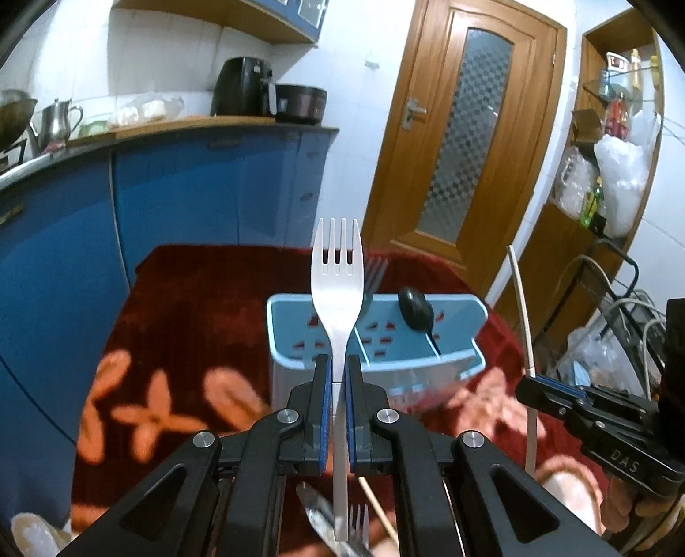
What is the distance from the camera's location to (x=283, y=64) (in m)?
1.225

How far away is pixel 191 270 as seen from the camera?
364 mm

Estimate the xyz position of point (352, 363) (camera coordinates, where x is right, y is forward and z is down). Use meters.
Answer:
(0.004, 0.110, 0.035)

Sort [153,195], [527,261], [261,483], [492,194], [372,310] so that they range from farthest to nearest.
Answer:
[492,194], [527,261], [153,195], [372,310], [261,483]

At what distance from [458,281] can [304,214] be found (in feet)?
3.687

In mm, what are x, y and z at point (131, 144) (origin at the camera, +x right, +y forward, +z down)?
(-424, 378, -279)

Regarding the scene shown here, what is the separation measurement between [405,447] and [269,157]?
103.4 centimetres

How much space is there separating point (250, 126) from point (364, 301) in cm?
78.6

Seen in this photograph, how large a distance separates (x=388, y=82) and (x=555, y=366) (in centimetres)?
143.8

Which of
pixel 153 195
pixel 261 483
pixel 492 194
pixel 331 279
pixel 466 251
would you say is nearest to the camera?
pixel 261 483

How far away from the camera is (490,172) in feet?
3.998

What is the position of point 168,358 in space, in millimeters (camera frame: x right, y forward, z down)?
(-181, 233, 80)

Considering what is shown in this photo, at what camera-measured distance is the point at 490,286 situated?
1.498 m

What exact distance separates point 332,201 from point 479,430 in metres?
1.501

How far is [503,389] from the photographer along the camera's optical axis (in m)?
0.286

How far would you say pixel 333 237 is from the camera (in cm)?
13.8

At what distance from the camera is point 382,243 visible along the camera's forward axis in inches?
63.42

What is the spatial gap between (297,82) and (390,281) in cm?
145.2

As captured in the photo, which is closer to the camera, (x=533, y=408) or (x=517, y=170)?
(x=533, y=408)

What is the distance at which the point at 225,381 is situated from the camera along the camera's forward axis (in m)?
0.234

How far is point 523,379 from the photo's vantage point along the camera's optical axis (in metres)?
0.143

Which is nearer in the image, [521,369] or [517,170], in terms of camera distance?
[521,369]
